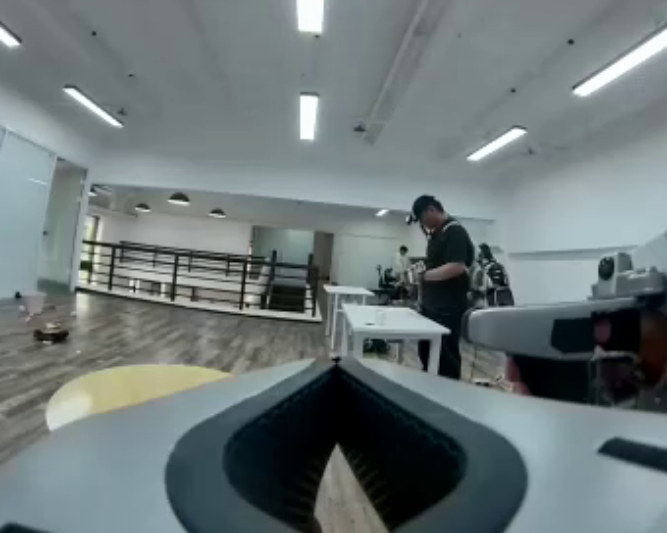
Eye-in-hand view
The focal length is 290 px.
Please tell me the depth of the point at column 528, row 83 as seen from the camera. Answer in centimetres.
roughly 292.0 cm
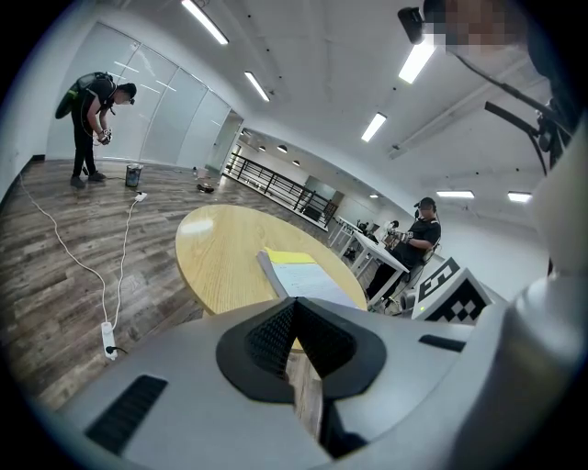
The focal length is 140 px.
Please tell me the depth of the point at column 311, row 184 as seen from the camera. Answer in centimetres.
roughly 552.7 cm
